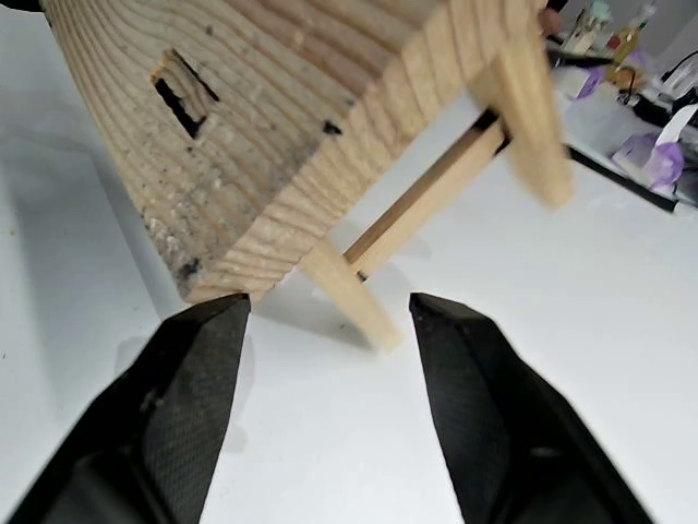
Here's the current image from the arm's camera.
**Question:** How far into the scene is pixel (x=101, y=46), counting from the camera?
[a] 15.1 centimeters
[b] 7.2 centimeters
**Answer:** [a] 15.1 centimeters

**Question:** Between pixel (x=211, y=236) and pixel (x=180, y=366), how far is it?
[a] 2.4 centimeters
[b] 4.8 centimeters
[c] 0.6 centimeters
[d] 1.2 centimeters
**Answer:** [b] 4.8 centimeters

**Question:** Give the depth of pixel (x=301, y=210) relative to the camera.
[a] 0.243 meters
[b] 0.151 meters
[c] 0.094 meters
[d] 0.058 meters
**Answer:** [c] 0.094 meters

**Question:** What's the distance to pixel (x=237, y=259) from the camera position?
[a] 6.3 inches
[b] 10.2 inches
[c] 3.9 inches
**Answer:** [c] 3.9 inches

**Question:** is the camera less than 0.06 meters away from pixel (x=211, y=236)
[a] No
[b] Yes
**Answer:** [a] No

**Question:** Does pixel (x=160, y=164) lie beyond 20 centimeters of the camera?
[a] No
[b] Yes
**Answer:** [a] No

